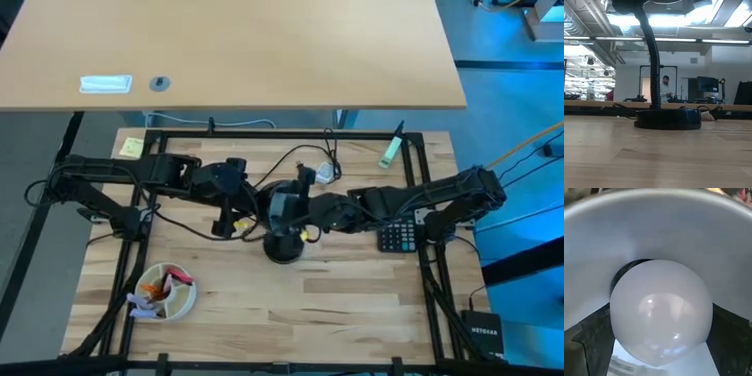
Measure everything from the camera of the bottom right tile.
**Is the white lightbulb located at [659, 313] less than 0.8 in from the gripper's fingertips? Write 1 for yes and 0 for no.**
0

